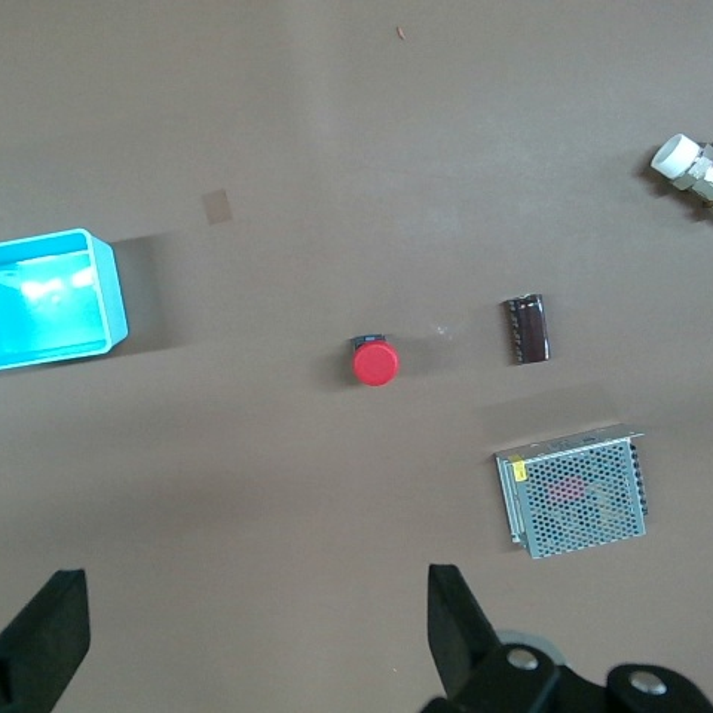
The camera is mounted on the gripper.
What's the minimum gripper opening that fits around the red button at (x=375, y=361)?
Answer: 4.0 cm.
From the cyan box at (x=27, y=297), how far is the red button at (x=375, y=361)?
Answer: 34.9 cm.
